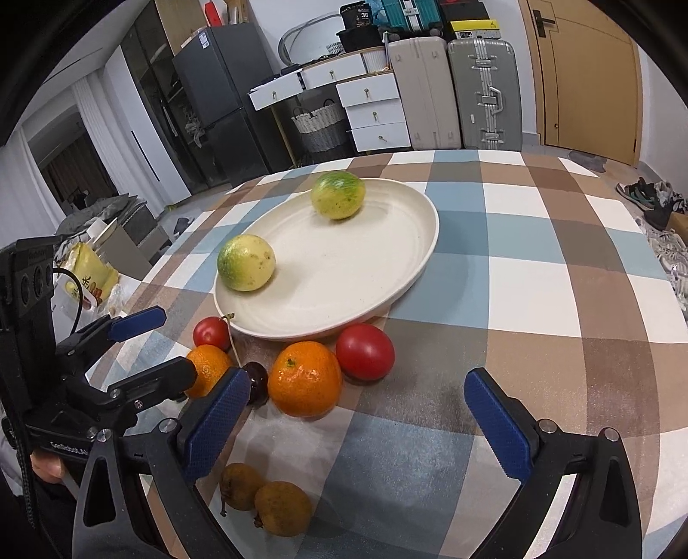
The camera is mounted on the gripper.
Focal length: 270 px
1. Can you measure the spot at (471, 300) to the spot at (466, 95)? Use cm.
Around 160.8 centimetres
2. Would you say the spot at (474, 290) lies more than 10 centimetres from where the camera is? True or false?
True
3. Please compute the straight-line distance between the spot at (334, 76) and the spot at (455, 292). Use cm.
Around 182.3 centimetres
4. the spot at (466, 95) further from lens than the spot at (455, 292)
True or false?
True
5. Which one is farther, camera-wise: the spot at (471, 300) or the spot at (254, 169)?
The spot at (254, 169)
6. What distance separates the spot at (334, 76) from the camera? Use cm.
Around 127.6 centimetres
